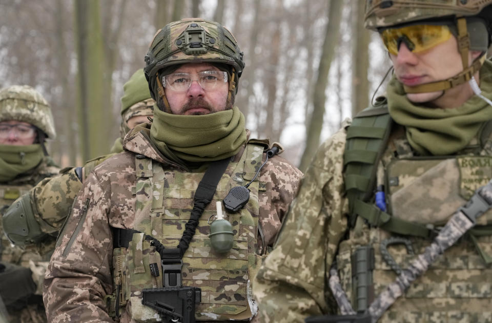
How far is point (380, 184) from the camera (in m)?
2.773
